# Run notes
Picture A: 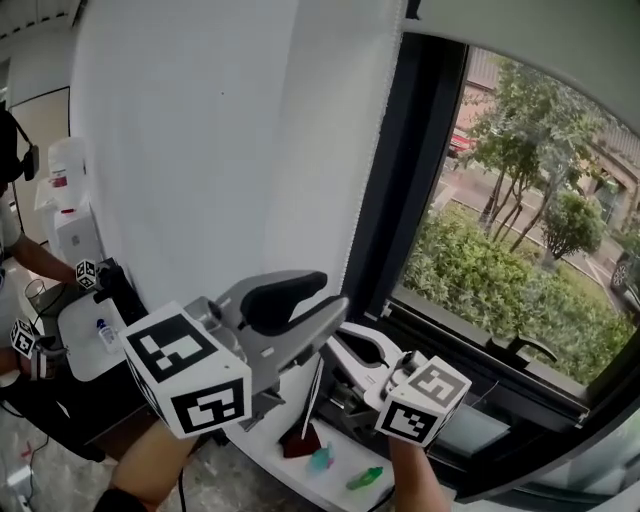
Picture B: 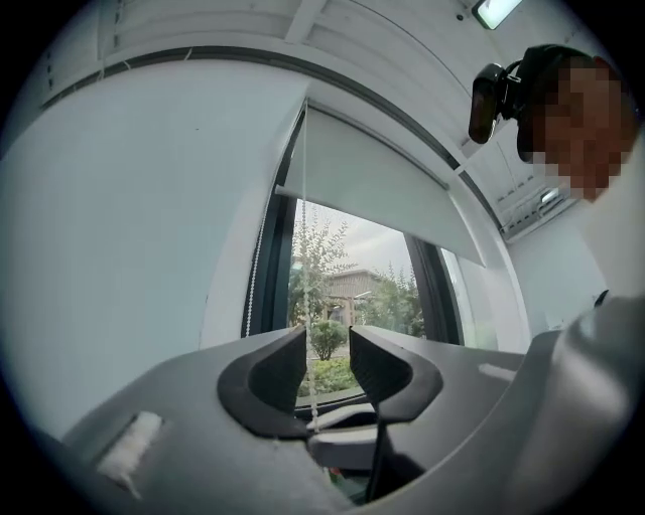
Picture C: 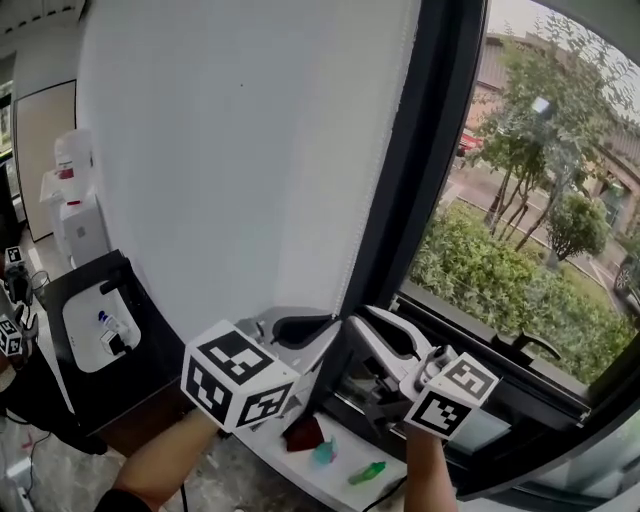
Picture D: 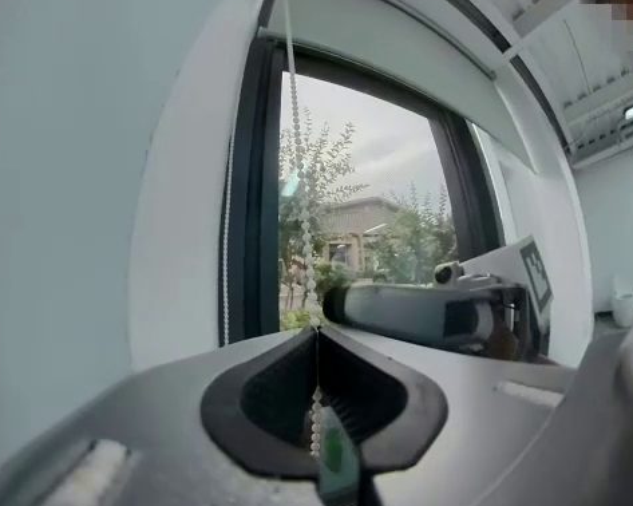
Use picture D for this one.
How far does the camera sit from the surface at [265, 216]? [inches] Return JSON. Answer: {"estimate_in": 12.5}
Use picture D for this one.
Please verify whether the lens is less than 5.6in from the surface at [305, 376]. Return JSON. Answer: {"estimate": true}
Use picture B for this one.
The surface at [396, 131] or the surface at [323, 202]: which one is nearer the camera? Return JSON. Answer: {"estimate": "surface at [323, 202]"}
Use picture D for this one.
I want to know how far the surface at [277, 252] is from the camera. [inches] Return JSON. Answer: {"estimate_in": 12.6}
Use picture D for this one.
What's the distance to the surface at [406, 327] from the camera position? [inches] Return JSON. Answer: {"estimate_in": 4.1}
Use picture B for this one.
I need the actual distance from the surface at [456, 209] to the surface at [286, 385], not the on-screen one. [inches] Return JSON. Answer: {"estimate_in": 65.1}
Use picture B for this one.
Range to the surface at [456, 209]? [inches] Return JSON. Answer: {"estimate_in": 42.6}
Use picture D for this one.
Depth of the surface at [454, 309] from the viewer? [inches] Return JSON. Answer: {"estimate_in": 3.9}
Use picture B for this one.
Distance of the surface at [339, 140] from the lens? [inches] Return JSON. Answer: {"estimate_in": 25.4}
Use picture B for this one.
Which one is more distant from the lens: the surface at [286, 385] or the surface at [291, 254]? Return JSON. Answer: {"estimate": "surface at [291, 254]"}
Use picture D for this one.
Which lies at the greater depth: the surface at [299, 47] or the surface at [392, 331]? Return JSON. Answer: {"estimate": "surface at [299, 47]"}
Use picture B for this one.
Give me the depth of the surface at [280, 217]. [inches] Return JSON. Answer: {"estimate_in": 15.8}
